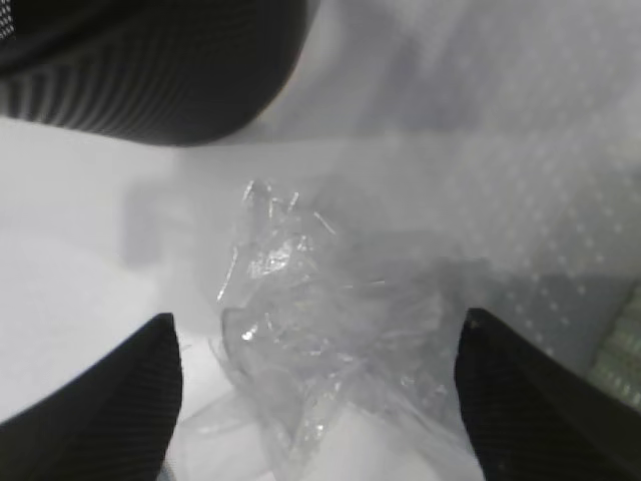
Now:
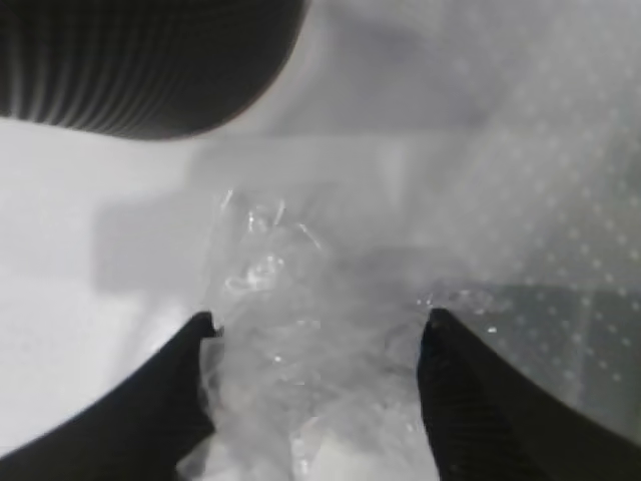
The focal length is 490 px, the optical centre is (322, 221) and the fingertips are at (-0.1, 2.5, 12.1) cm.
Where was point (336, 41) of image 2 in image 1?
[341, 44]
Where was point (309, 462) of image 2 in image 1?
[325, 427]
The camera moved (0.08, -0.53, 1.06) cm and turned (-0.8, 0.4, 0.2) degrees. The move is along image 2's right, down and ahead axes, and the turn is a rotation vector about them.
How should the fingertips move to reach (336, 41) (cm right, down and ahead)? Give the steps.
Same point in image 1: (341, 44)
Lens distortion: small
Without the rotation = (341, 44) rotated by (0.8, -0.4, -0.2) degrees = (337, 36)
Shift in y = 36 - 41 = -5 px, too small to triangulate
Depth: about 12.5 cm
Right of the camera = (x - centre x) * depth / focal length = (336 - 322) * 12.5 / 490 = 0.4 cm
Down from the camera = (y - centre y) * depth / focal length = (41 - 221) * 12.5 / 490 = -4.6 cm
Offset = (right, down, depth) - fingertips = (0.4, -4.6, 12.5) - (-0.1, 2.5, 12.1) = (0.5, -7.1, 0.4) cm
Between the fingers? no
